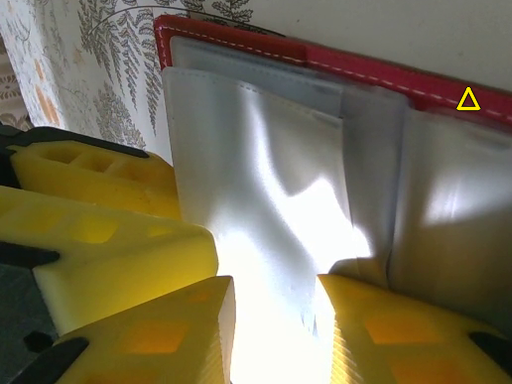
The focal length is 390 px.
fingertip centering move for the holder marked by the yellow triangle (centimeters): 2.8 to the right, 5.4 up
